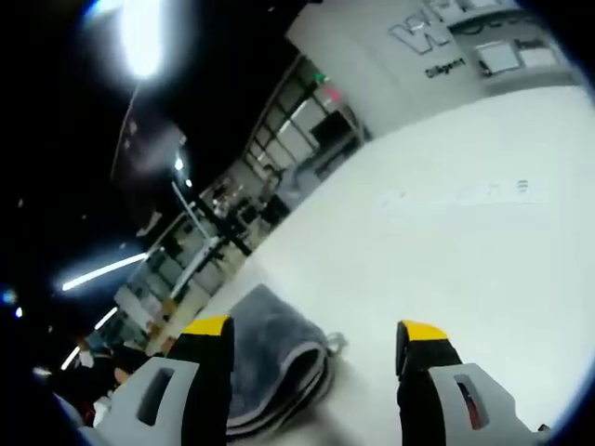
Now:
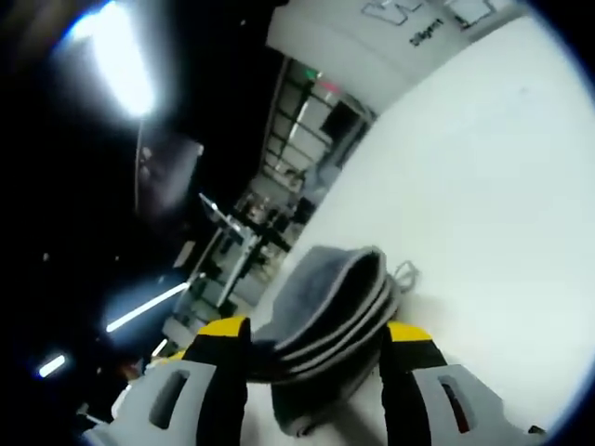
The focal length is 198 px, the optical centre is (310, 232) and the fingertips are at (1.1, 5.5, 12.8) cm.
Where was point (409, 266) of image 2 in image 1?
[339, 335]
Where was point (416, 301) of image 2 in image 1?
[343, 368]
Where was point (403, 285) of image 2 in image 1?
[332, 350]
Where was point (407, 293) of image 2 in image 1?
[335, 356]
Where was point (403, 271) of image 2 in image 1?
[333, 337]
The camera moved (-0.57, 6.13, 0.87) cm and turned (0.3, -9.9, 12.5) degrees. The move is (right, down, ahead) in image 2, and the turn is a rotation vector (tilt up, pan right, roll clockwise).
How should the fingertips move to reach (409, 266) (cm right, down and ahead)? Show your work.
In image 1: (339, 335)
Lens distortion: too large to triangulate
Depth: about 16.3 cm
Right of the camera: about 9.1 cm
Down from the camera: about 3.1 cm
Offset = (right, down, depth) - fingertips = (9.1, 3.1, 16.3) - (1.1, 5.5, 12.8) = (8.0, -2.4, 3.5) cm
Would closing now pinch that exact spot? no
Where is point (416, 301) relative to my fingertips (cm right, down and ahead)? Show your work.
In image 1: (343, 368)
Lens distortion: too large to triangulate
Depth: about 13.3 cm
Right of the camera: about 8.4 cm
Down from the camera: about 5.5 cm
Offset = (right, down, depth) - fingertips = (8.4, 5.5, 13.3) - (1.1, 5.5, 12.8) = (7.3, 0.0, 0.5) cm
Would closing now pinch that exact spot? no
